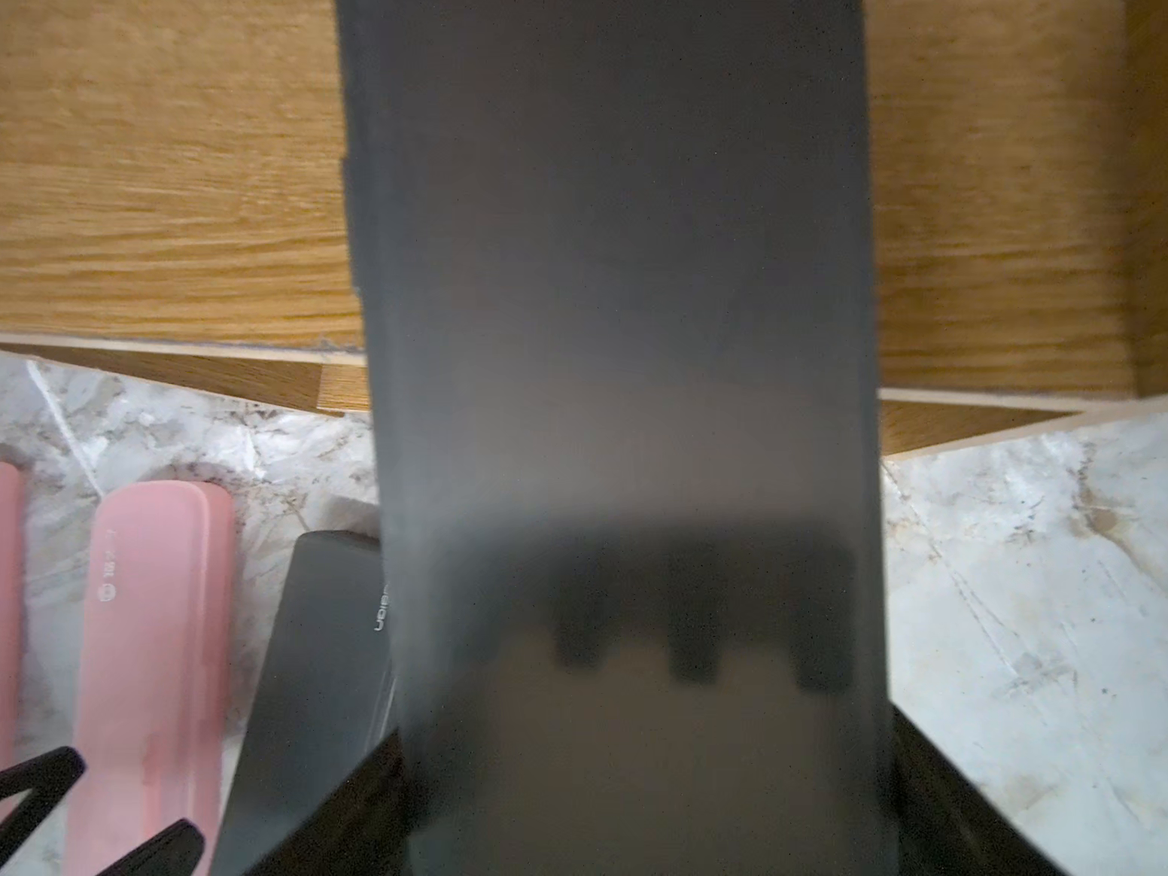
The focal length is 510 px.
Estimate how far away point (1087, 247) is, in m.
0.100
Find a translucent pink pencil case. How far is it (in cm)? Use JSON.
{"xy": [164, 539], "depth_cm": 28.6}
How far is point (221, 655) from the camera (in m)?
0.285
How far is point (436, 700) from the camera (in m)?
0.074
